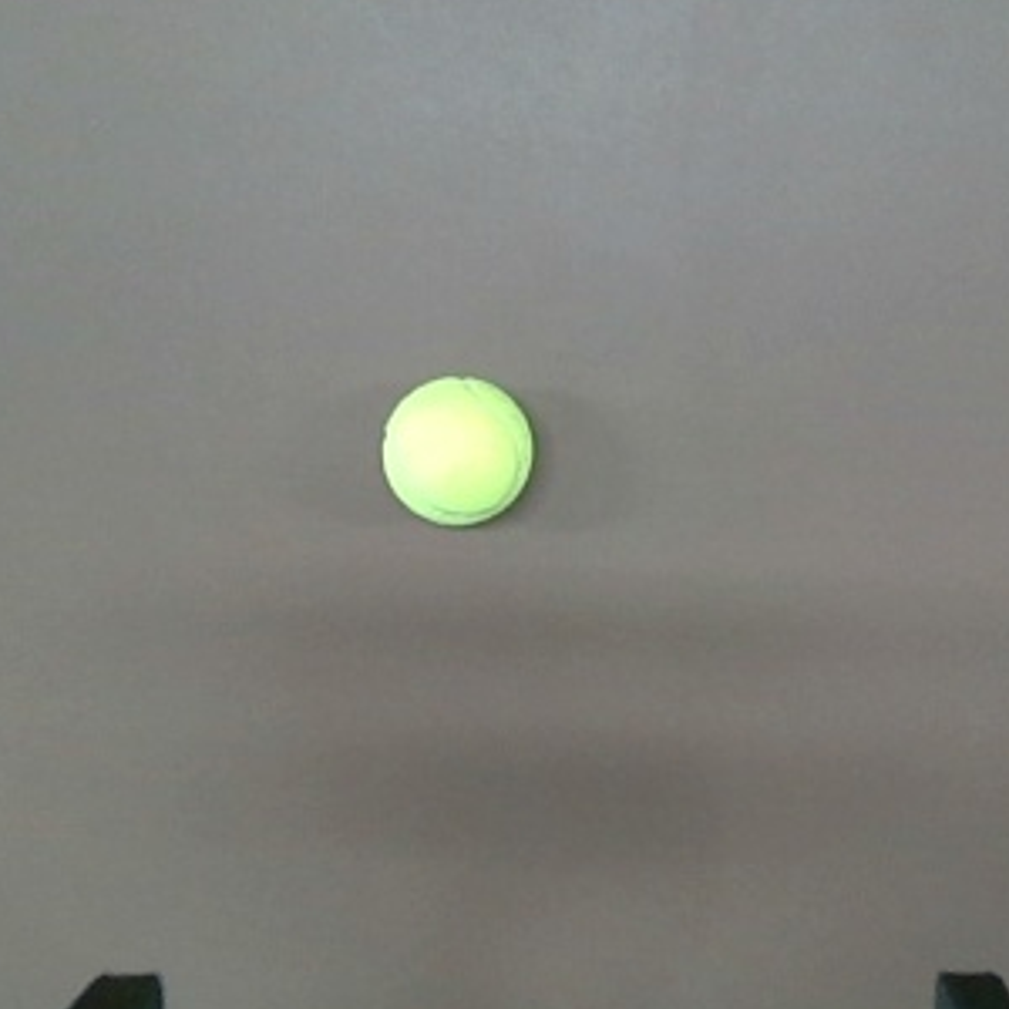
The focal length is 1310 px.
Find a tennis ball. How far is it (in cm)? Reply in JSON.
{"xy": [455, 455], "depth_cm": 56.4}
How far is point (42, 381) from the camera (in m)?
0.611
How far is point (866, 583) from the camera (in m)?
0.629
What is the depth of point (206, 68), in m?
0.586
